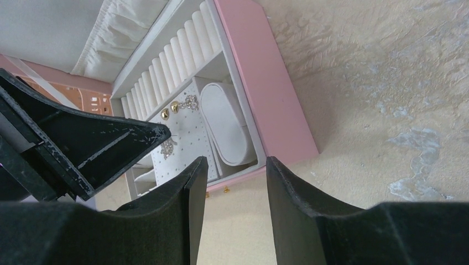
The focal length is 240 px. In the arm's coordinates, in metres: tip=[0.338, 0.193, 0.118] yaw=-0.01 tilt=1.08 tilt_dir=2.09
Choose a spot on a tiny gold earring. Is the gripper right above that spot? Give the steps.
Tiny gold earring: at (165, 112)
Spot straight below the gripper: (291, 153)
Error right in the picture ≈ -0.132 m
Error up in the picture ≈ 0.038 m
Picture right, in the arm's axes = (cos(yaw), sin(yaw)) = (cos(-0.01), sin(-0.01)) = (1.000, -0.010)
Picture up, in the arm's axes = (-sin(yaw), cos(yaw)) = (0.010, 1.000)
Move = error right × picture right + error up × picture up = -0.132 × (1.000, -0.010) + 0.038 × (0.010, 1.000) = (-0.132, 0.039) m
New position = tip + move = (0.338, 0.193) + (-0.132, 0.039) = (0.206, 0.232) m
Length of the move = √((-0.132)² + 0.039²) = 0.138 m
Lined up (within 0.02 m)? 0.138 ≥ 0.02, so no
